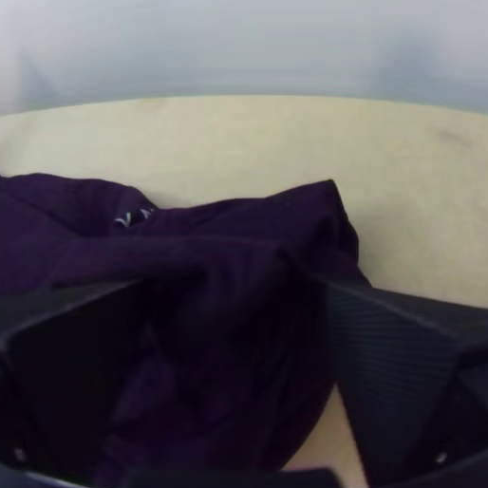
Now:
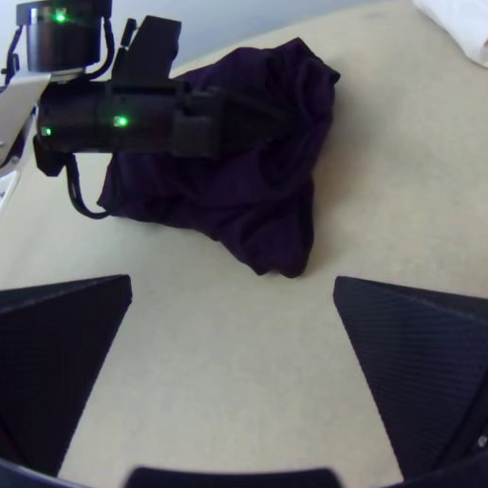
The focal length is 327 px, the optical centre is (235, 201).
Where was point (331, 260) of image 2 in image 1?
out of view
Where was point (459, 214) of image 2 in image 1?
out of view
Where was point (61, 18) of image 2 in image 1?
moved
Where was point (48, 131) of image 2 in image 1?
moved
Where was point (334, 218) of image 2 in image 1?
out of view
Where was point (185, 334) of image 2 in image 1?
out of view
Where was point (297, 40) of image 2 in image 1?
[331, 207]
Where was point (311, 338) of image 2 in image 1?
out of view
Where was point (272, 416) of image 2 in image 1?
out of view
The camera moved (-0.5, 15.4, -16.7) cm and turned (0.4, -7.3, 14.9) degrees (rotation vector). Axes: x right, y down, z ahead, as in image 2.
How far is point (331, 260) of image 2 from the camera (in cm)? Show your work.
Same point in image 1: out of view, so can't triangulate
Estimated depth ≈ 22.4 cm
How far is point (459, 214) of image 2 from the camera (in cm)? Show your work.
Same point in image 1: out of view, so can't triangulate
Estimated depth ≈ 18.8 cm
